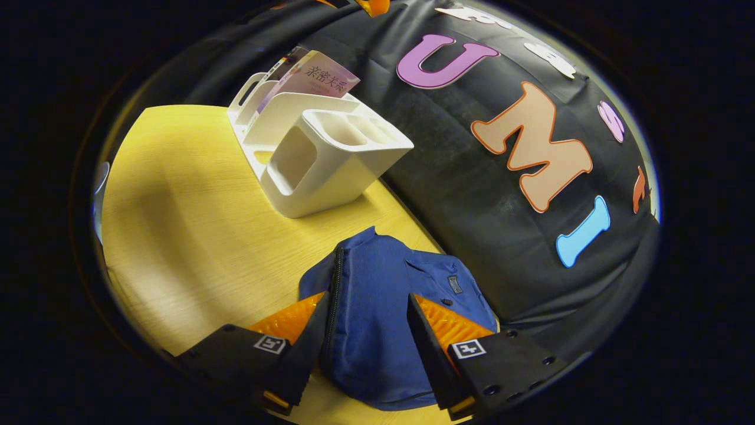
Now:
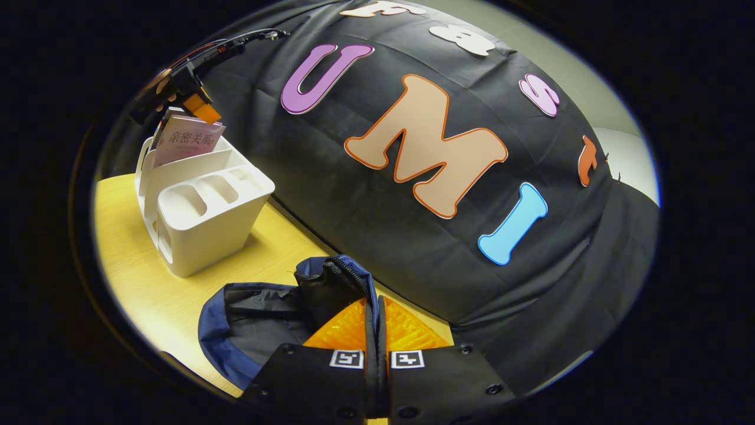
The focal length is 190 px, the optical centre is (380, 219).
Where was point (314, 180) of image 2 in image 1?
[430, 152]
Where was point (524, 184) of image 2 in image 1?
[598, 197]
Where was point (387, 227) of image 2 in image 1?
[489, 210]
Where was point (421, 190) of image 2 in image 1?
[526, 182]
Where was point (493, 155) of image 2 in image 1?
[582, 165]
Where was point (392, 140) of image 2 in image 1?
[511, 132]
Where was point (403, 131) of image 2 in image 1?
[521, 127]
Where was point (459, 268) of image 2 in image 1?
[534, 262]
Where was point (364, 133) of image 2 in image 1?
[489, 119]
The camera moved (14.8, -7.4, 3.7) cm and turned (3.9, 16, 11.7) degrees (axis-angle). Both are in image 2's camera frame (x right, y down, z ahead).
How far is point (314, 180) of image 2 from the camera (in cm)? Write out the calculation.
In image 1: (430, 152)
Lens distortion: too large to triangulate
Depth by eye ≈ 53.0 cm
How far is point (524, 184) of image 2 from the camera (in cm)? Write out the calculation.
In image 1: (598, 197)
Lens distortion: too large to triangulate
Depth by eye ≈ 43.3 cm
